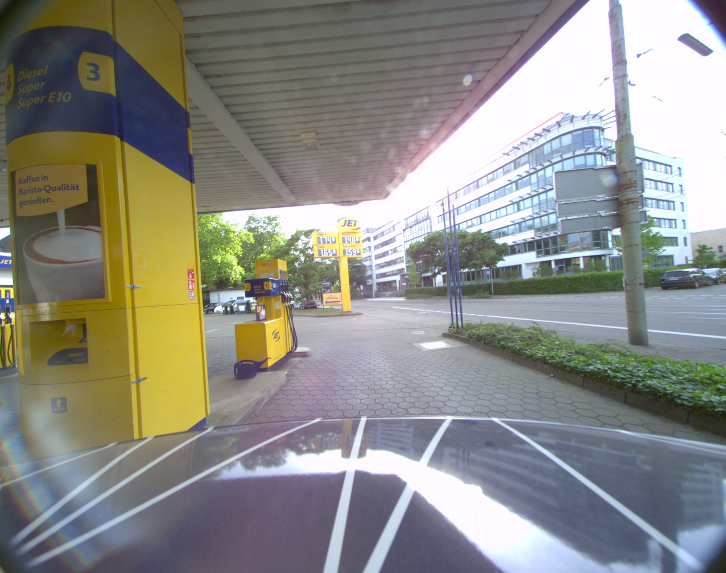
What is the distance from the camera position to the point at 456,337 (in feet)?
26.0

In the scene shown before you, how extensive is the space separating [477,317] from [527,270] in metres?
28.7

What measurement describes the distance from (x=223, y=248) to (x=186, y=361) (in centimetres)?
3936

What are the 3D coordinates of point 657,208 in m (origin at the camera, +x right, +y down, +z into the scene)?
(47.95, -13.32, 41.72)

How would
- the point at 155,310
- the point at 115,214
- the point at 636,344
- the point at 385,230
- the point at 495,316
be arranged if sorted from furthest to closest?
the point at 385,230 > the point at 495,316 > the point at 636,344 > the point at 155,310 > the point at 115,214

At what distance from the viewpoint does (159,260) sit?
2310mm

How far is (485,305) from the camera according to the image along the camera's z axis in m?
21.1

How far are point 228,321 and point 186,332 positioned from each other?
20.4 metres

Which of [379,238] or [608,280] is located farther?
[379,238]

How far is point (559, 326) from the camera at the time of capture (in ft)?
33.7

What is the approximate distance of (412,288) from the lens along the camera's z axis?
165ft

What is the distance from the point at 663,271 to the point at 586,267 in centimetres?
613

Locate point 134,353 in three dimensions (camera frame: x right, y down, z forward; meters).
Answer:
(-1.81, 0.51, 2.01)

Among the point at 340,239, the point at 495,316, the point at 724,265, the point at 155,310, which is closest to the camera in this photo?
the point at 155,310

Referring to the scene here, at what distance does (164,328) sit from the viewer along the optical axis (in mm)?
2321

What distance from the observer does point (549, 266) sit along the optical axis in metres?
31.7

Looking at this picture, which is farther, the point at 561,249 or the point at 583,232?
the point at 561,249

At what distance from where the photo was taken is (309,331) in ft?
41.9

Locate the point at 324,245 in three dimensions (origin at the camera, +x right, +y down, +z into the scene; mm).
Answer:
(-3168, -3522, 20352)

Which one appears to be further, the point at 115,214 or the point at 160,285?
the point at 160,285

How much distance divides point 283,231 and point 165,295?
212 feet

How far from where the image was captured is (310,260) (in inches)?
1030

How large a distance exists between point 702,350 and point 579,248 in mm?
31685
